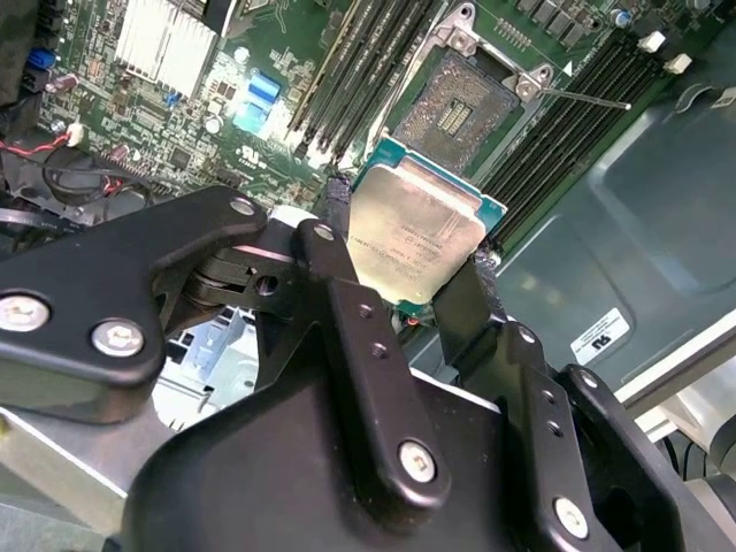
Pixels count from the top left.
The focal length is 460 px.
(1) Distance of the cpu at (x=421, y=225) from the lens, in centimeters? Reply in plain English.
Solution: Relative to the camera, the cpu at (x=421, y=225) sits at a depth of 14.2 cm.
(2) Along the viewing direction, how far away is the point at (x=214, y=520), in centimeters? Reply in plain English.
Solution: Along the camera's viewing axis, the point at (x=214, y=520) is 5.0 cm out.
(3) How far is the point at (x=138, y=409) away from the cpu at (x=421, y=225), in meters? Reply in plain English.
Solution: The distance of the point at (x=138, y=409) from the cpu at (x=421, y=225) is about 0.098 m.
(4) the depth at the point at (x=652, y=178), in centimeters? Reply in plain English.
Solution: The point at (x=652, y=178) sits 24.0 cm from the camera.
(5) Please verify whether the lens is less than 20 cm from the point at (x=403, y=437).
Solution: Yes.
